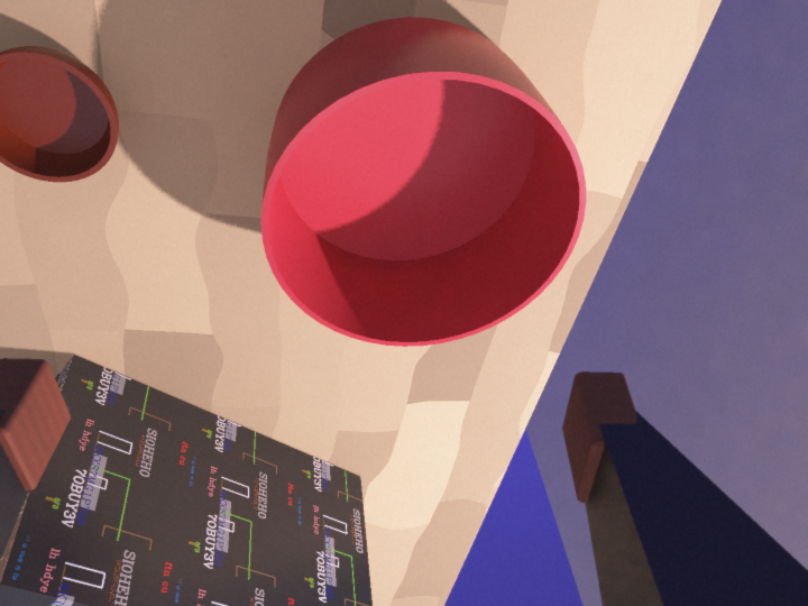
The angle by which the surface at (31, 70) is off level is 0°.
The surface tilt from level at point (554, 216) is 88°.
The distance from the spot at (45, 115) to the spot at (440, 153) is 155 mm.
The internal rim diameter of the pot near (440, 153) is 114 mm.
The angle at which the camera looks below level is 49°.
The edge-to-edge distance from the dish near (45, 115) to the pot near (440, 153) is 55 mm.
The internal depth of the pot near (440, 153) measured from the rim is 53 mm.
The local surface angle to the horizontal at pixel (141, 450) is 90°.
